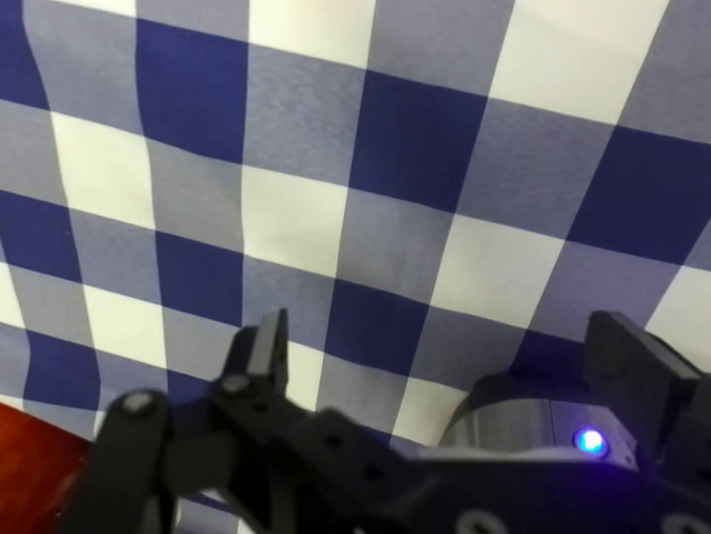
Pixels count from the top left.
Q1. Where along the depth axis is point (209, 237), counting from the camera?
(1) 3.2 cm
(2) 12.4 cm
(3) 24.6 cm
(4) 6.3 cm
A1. 3

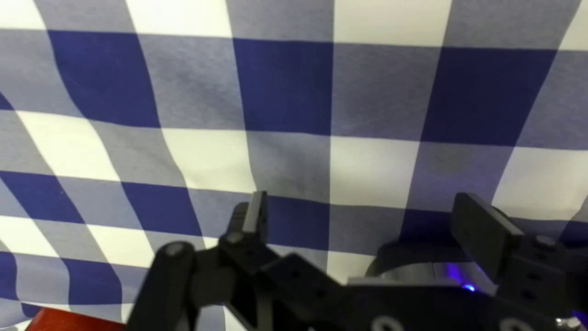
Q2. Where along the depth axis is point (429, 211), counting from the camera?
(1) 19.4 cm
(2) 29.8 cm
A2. 1

